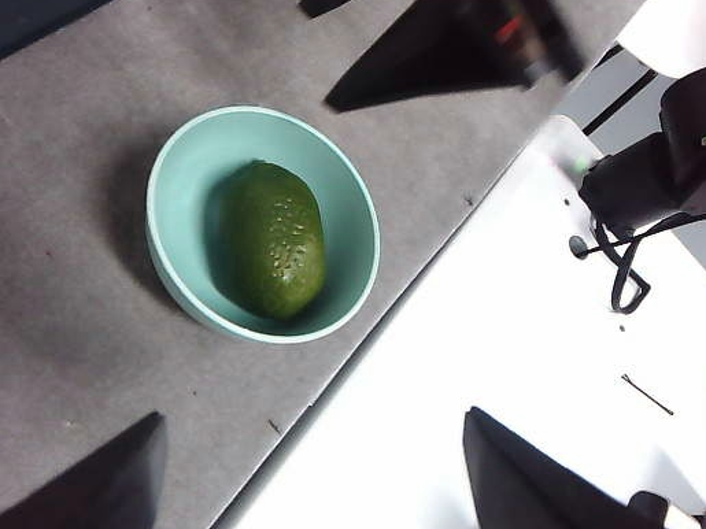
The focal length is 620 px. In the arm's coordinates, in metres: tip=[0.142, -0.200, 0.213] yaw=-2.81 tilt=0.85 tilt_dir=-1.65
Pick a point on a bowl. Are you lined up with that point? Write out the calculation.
Bowl: at (226, 139)
Spot straight below the gripper: (142, 495)
Error right in the picture ≈ 0.018 m
Error up in the picture ≈ 0.174 m
Picture right, in the arm's axes = (cos(yaw), sin(yaw)) = (cos(-2.81), sin(-2.81)) = (-0.946, -0.326)
Picture up, in the arm's axes = (-sin(yaw), cos(yaw)) = (0.326, -0.946)
Move = error right * picture right + error up * picture up = 0.018 * (-0.946, -0.326) + 0.174 * (0.326, -0.946) = (0.040, -0.170) m
Goal = tip + move = (0.142, -0.200) + (0.040, -0.170) = (0.182, -0.370) m
Length of the move = sqrt(0.040^2 + (-0.170)^2) = 0.175 m
Lined up (within 0.02 m)? 0.175 >= 0.02, so no
